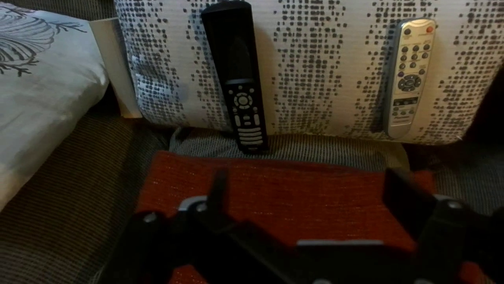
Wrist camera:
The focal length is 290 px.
Could you tell me the width of the silver remote in centimetres? Just the number.
5.0
Please estimate the real-world length of the silver remote, taking its longest visible dimension. (in centimetres) Just the number.
17.0
Estimate the distance from the camera to the pillow at pixel 53,76. (in centimetres) Just the number.
44.1
How far back from the lens is the silver remote in centimetres? Just the number.
37.1
Kindly provide the distance between the silver remote at pixel 410,58 and the pillow at pixel 53,76. (in centimetres) Just the number.
51.2
